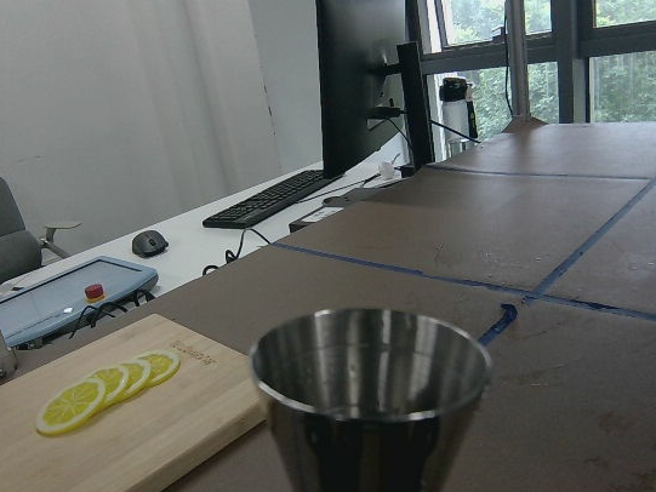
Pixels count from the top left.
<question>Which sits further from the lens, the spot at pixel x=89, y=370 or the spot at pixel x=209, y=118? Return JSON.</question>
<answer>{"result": "spot at pixel x=209, y=118"}</answer>
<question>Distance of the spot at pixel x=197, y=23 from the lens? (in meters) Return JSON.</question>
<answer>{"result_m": 2.44}</answer>
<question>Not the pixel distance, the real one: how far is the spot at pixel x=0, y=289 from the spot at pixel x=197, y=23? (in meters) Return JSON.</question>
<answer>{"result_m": 1.69}</answer>
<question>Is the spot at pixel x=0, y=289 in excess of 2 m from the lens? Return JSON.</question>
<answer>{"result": false}</answer>
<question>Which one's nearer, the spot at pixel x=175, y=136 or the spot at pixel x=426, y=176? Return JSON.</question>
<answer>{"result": "spot at pixel x=426, y=176"}</answer>
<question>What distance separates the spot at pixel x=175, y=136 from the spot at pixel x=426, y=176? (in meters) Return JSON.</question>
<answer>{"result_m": 2.02}</answer>
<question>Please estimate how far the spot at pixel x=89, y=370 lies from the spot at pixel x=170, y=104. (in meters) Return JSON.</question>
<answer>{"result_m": 2.39}</answer>
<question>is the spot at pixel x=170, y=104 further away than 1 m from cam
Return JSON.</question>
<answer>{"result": true}</answer>
